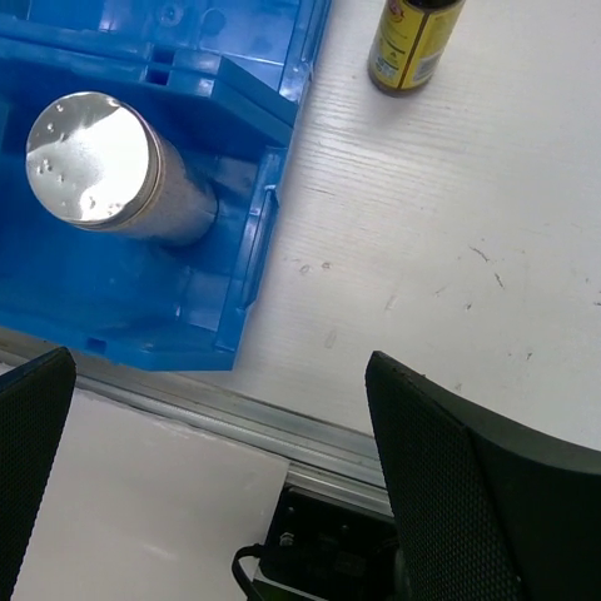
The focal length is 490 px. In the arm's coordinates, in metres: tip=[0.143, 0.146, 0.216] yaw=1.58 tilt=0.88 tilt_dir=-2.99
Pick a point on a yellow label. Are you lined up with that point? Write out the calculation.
Yellow label: pixel (412, 36)
Spot straight below the gripper: (281, 324)
Offset right in the image: about 0.076 m
Offset up in the image: about 0.159 m
Image right, in the arm's axes = (cos(yaw), sin(yaw)) = (cos(1.58), sin(1.58)) = (-0.009, 1.000)
Image up, in the arm's axes = (-sin(yaw), cos(yaw)) = (-1.000, -0.009)
Move = offset right * image right + offset up * image up = 0.076 * (-0.009, 1.000) + 0.159 * (-1.000, -0.009) = (-0.160, 0.075) m
New position = tip + move = (0.143, 0.146) + (-0.160, 0.075) = (-0.017, 0.221) m
Distance to move = sqrt((-0.160)^2 + 0.075^2) = 0.177 m
Lined up (within 0.02 m)? 0.177 >= 0.02, so no
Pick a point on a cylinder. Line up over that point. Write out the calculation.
Cylinder: pixel (104, 172)
Spot straight below the gripper: (281, 324)
Offset right in the image: about -0.060 m
Offset up in the image: about 0.073 m
Image right, in the arm's axes = (cos(yaw), sin(yaw)) = (cos(1.58), sin(1.58)) = (-0.009, 1.000)
Image up, in the arm's axes = (-sin(yaw), cos(yaw)) = (-1.000, -0.009)
Move = offset right * image right + offset up * image up = -0.060 * (-0.009, 1.000) + 0.073 * (-1.000, -0.009) = (-0.072, -0.061) m
New position = tip + move = (0.143, 0.146) + (-0.072, -0.061) = (0.071, 0.085) m
Distance to move = sqrt((-0.072)^2 + (-0.061)^2) = 0.094 m
Lined up to begin with (within 0.02 m)? 0.094 >= 0.02, so no
